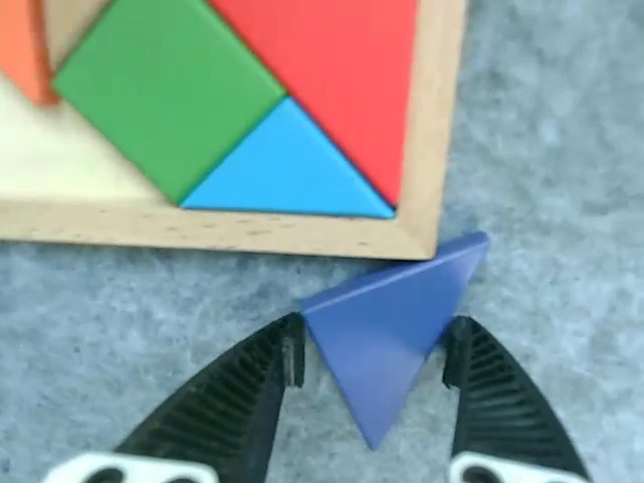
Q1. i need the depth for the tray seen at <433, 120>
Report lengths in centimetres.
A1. ~9.3 cm

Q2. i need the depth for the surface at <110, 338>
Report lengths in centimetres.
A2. ~12.4 cm

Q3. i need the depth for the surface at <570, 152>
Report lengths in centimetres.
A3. ~10.2 cm

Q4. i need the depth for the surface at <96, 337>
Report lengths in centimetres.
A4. ~12.4 cm

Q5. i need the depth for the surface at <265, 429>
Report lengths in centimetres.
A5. ~9.5 cm

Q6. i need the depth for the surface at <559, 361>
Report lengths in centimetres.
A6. ~12.0 cm

